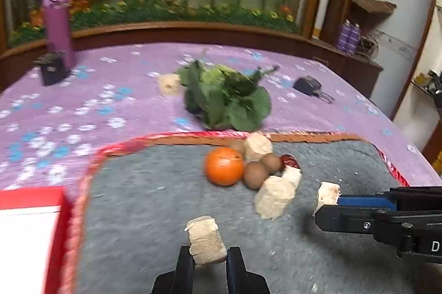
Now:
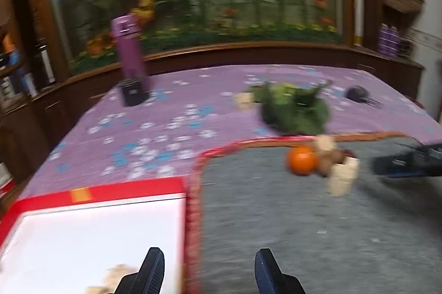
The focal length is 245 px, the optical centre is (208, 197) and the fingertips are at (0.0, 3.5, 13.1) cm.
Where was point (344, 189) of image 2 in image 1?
[277, 211]
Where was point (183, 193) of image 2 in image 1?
[64, 208]
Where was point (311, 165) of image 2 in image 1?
[236, 173]
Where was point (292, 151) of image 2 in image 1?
[213, 153]
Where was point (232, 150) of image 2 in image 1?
[136, 147]
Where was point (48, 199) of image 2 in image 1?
out of view
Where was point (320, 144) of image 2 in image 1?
[252, 144]
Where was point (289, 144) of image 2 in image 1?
[211, 141]
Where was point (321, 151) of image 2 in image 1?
[251, 155]
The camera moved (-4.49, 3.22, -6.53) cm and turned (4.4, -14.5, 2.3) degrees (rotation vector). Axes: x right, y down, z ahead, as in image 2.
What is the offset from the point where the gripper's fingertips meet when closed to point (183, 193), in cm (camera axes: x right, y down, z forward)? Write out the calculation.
Same point in image 1: (64, 208)
Lens distortion: too large to triangulate
Depth: about 27.7 cm
Right of the camera = (x - centre x) * depth / focal length = (183 - 208) * 27.7 / 245 = -2.8 cm
Down from the camera = (y - centre y) * depth / focal length = (193 - 197) * 27.7 / 245 = -0.5 cm
From the fingertips = (right, down, depth) - fingertips = (-2.8, -0.5, 27.7) - (0.0, 3.5, 13.1) = (-2.8, -4.0, 14.6) cm
Between the fingers? no
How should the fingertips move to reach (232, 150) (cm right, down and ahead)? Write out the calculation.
Same point in image 1: (136, 147)
Lens distortion: too large to triangulate
Depth: about 32.2 cm
Right of the camera = (x - centre x) * depth / focal length = (232 - 208) * 32.2 / 245 = 3.2 cm
Down from the camera = (y - centre y) * depth / focal length = (150 - 197) * 32.2 / 245 = -6.2 cm
From the fingertips = (right, down, depth) - fingertips = (3.2, -6.2, 32.2) - (0.0, 3.5, 13.1) = (3.2, -9.7, 19.1) cm
Between the fingers? no
